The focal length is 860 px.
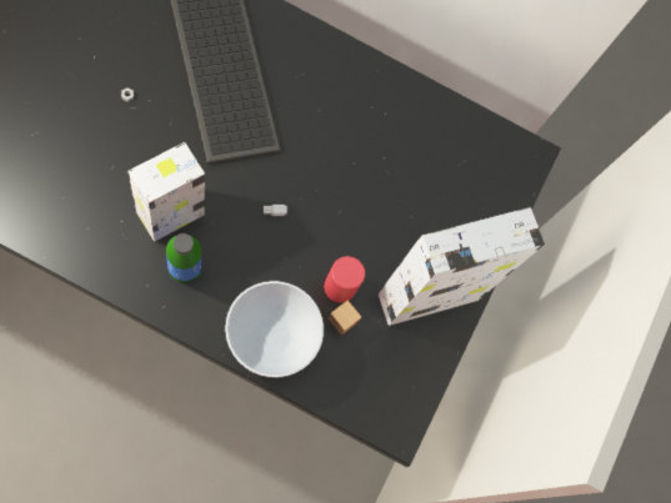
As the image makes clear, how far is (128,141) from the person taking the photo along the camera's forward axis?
149.9 cm

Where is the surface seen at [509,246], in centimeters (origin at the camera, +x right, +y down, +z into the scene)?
(24.2, -0.7, 120.4)

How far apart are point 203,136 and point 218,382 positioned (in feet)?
2.70

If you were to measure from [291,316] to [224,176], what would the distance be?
27.7 cm

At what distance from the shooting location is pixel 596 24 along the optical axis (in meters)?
1.75

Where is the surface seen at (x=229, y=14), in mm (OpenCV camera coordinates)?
(-194, -432, 1587)

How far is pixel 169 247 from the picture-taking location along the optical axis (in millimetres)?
1348

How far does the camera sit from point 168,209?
1.35 m

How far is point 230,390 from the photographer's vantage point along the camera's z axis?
2133 mm

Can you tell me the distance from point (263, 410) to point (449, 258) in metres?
1.07

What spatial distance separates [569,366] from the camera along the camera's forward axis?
3.967 feet

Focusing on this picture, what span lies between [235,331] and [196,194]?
0.756 feet

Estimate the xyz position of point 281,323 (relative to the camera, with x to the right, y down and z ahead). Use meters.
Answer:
(-0.090, 0.121, 1.434)

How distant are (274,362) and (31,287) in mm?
990

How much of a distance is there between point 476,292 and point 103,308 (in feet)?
3.60

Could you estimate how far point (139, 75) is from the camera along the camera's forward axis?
1.54 meters

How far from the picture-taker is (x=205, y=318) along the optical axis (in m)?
1.42

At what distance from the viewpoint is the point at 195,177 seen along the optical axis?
130.5 centimetres
